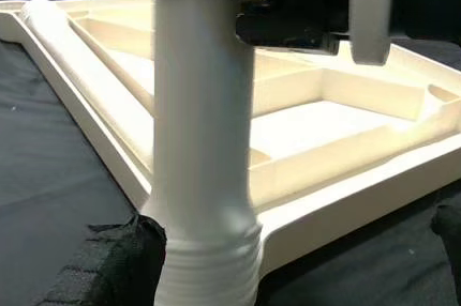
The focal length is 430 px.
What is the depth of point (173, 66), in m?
0.126
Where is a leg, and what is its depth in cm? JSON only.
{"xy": [199, 202], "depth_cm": 14.5}
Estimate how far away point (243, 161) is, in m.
0.149
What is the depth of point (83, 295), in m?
0.068
